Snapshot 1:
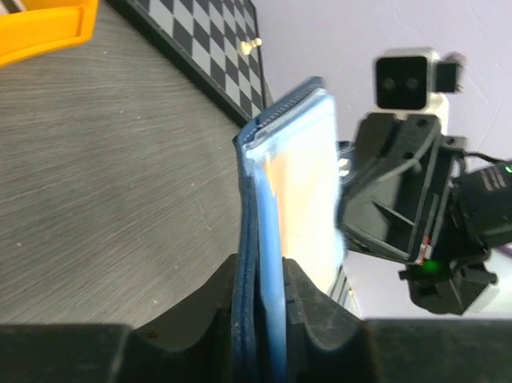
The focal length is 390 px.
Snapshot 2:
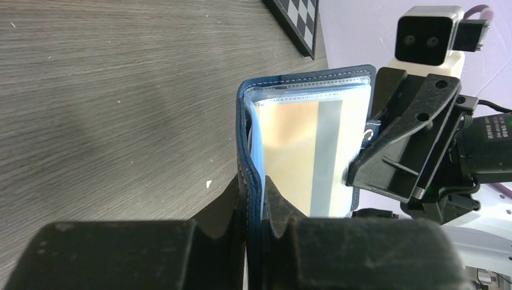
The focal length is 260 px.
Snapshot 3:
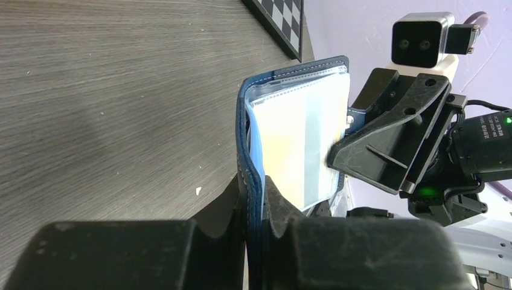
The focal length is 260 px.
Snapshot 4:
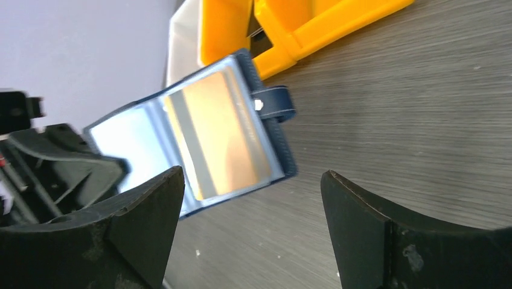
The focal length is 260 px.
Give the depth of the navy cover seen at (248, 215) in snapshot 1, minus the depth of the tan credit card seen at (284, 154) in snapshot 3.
-3.3 centimetres.
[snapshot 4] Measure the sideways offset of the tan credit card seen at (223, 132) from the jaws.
Left 2.1 centimetres.
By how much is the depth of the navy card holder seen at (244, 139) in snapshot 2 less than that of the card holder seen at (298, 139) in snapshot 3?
4.0 centimetres.
